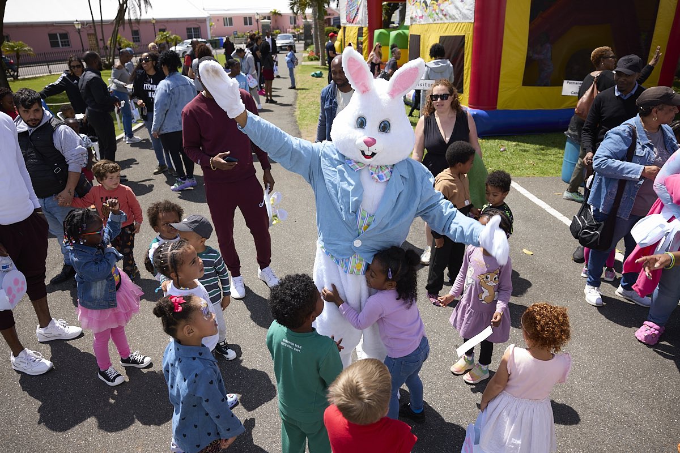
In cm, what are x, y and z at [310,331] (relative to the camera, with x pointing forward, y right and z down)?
(243, -16, 57)

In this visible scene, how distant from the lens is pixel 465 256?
348 cm

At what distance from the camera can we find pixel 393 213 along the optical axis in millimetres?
2811

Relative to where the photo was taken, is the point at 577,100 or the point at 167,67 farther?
the point at 577,100

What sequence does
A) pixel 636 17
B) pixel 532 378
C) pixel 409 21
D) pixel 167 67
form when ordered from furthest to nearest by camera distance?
pixel 409 21 → pixel 636 17 → pixel 167 67 → pixel 532 378

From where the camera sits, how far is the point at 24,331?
428cm

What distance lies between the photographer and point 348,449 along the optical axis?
207cm

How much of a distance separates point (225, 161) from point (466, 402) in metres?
2.67

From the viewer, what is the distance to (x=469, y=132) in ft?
15.1

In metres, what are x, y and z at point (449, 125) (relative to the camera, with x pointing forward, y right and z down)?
(4.65, 1.13, -1.04)

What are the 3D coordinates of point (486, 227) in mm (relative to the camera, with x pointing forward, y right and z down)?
(2596, 843, 8)

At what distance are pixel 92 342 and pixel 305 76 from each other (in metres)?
20.9

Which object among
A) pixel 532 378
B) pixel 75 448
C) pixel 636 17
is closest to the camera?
pixel 532 378

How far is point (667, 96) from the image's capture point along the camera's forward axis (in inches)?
148

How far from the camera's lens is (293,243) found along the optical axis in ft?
19.4

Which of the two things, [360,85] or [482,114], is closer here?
[360,85]

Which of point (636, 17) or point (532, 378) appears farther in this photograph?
point (636, 17)

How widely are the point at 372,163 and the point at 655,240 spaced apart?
8.25 ft

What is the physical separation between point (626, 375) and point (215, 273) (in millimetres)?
3401

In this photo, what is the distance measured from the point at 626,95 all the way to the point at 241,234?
5.00 metres

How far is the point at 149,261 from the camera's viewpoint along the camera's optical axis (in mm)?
3381

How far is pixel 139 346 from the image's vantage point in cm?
400

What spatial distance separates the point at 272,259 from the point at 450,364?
258 cm
